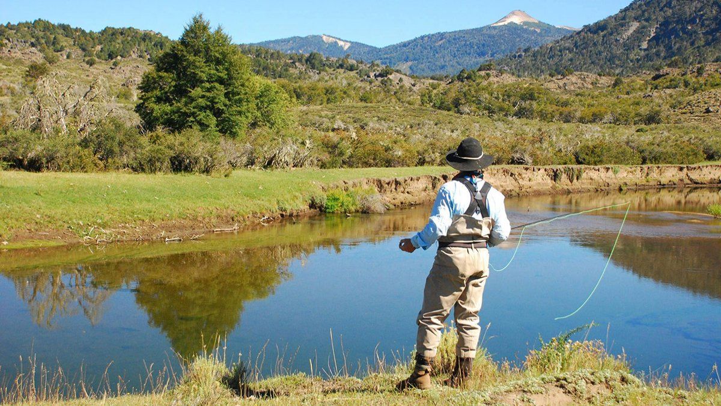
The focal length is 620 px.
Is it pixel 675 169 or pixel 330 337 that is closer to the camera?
pixel 330 337

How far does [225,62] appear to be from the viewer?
29.9 metres

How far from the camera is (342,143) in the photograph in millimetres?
32844

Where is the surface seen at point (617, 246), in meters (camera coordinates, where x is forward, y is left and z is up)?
(17.89, -7.47, -1.27)

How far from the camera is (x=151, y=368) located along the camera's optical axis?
7.63 metres

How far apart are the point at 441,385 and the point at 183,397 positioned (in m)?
2.51

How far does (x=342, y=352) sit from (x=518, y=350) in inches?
100

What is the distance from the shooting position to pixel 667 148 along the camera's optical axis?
4456 centimetres

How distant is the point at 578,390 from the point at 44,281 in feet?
34.0

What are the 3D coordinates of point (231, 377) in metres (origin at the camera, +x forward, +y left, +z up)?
(6.54, 1.37, -1.85)

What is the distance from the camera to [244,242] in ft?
56.2

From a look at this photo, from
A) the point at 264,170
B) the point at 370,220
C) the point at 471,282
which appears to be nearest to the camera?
the point at 471,282

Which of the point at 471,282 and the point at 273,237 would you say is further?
the point at 273,237

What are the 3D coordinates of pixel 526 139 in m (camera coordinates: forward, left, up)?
(42.00, -11.31, 4.30)

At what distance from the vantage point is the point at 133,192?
18.3m

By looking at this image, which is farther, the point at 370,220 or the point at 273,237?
the point at 370,220

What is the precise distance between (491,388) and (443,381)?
680 millimetres

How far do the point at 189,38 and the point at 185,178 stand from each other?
11.0 metres

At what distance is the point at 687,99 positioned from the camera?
260 feet

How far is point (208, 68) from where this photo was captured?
2916 centimetres

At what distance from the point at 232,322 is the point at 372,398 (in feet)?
15.7

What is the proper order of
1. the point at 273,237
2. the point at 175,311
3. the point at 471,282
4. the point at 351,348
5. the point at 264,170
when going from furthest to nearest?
the point at 264,170
the point at 273,237
the point at 175,311
the point at 351,348
the point at 471,282

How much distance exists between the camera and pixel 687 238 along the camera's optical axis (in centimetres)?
1925
